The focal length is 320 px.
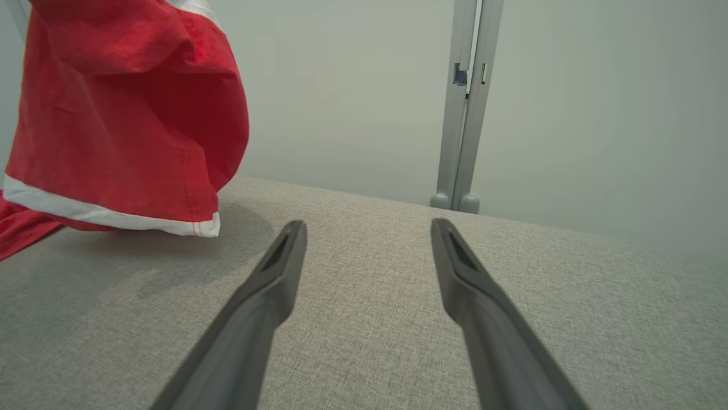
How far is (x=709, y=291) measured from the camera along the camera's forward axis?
24.5cm

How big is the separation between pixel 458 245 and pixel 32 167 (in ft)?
1.134

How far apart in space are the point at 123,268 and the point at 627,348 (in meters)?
0.391

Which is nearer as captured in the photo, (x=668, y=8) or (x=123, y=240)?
(x=123, y=240)

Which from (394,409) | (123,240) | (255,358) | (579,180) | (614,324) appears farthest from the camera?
(579,180)

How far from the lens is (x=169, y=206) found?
0.867 ft

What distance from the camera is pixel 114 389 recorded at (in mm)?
180

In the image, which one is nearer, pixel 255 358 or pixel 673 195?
pixel 255 358

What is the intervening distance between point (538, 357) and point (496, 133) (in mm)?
572

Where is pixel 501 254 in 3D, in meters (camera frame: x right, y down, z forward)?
(0.124, 0.044, 0.288)

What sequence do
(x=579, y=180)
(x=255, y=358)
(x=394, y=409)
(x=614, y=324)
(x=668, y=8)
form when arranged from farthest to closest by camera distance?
1. (x=579, y=180)
2. (x=668, y=8)
3. (x=614, y=324)
4. (x=394, y=409)
5. (x=255, y=358)

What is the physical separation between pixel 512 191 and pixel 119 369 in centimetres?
62.1

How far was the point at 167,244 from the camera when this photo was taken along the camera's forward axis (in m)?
0.302

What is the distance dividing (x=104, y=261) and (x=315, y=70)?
0.485 meters

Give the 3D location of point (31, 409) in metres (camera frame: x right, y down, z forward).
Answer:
(-0.195, 0.120, 0.170)

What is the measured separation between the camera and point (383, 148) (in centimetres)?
64.9

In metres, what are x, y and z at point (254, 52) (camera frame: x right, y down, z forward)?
(-0.227, -0.316, 0.646)

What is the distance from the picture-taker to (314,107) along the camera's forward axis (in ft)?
2.149

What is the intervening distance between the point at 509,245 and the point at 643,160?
391 mm

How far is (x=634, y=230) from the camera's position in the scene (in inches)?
22.13

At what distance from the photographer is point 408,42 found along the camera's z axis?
21.32 inches

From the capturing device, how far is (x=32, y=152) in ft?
0.804
